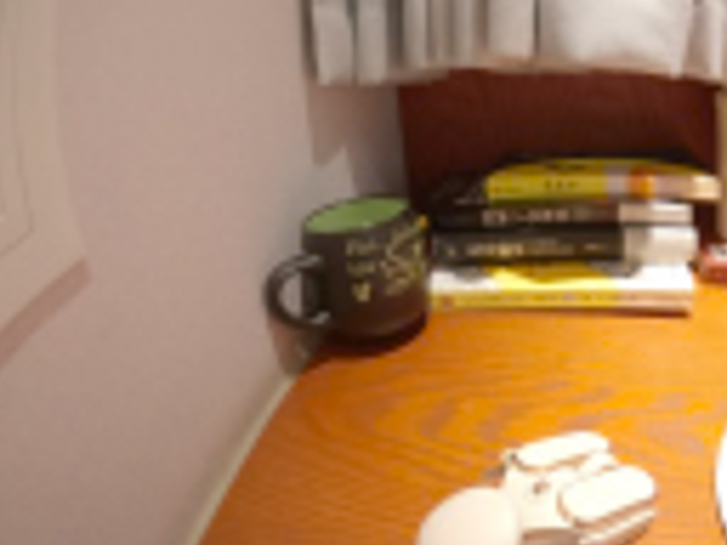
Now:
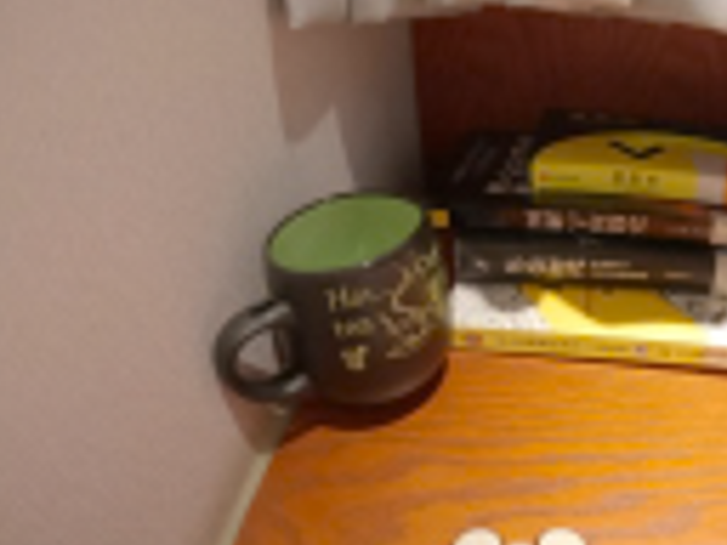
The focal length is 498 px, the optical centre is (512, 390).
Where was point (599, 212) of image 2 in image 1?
[534, 209]
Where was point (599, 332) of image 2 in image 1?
[536, 288]
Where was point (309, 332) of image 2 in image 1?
[331, 274]
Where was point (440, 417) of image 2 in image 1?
[421, 348]
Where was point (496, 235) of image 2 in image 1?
[462, 230]
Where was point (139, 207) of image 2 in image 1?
[230, 177]
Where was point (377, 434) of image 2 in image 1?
[375, 360]
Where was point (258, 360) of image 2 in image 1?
[291, 307]
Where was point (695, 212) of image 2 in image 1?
[606, 202]
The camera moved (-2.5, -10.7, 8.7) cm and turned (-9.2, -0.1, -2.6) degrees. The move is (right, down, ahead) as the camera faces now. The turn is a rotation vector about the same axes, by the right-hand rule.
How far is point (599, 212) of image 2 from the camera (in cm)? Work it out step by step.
Match in image 1: (534, 209)
Lens distortion: too large to triangulate
Estimated depth ≈ 28.3 cm
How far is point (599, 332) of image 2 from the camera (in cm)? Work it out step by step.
Match in image 1: (536, 288)
Lens distortion: small
Without the rotation = (536, 288) rotated by (9.2, 0.1, 2.6) degrees = (545, 202)
Parallax in y = 202 - 332 = -130 px
Pixels from centre = 202 - 390 = -188 px
Depth = (focal length · move down - pixels from centre · move ahead) / parallax = (498 · (-10.7) - (-188) · 8.7) / (-130) = (-5328.6 - (-1635.6)) / (-130) = -3693 / (-130) = 28.4 cm
